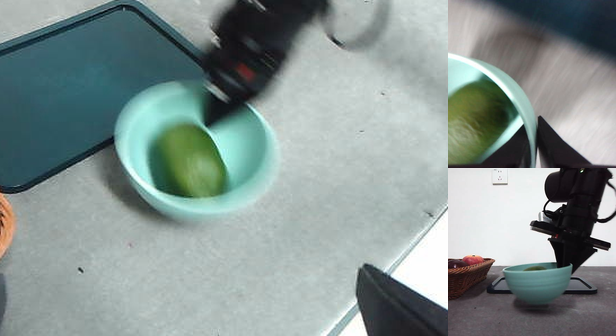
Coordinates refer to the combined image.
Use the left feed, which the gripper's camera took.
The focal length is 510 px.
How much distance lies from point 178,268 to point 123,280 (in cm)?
4.3

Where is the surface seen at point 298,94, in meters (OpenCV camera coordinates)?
(0.079, -0.079, 0.552)

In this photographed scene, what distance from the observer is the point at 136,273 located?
38.4 cm

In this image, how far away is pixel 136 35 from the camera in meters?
0.550

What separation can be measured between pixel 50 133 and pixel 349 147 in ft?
0.941

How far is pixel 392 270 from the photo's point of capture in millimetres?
442

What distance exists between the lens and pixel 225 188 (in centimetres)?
41.4

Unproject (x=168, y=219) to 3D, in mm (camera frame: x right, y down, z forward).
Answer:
(-46, 42, 420)

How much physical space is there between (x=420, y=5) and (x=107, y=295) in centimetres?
58.6

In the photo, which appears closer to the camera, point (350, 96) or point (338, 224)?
point (338, 224)

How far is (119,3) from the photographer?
57.4cm

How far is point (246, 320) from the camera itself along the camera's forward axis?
38.1 centimetres

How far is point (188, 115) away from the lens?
43.4 cm

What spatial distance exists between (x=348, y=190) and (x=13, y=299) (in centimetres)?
30.1

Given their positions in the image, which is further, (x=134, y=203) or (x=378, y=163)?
(x=378, y=163)

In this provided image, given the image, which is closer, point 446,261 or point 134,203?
point 134,203

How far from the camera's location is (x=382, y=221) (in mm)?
469
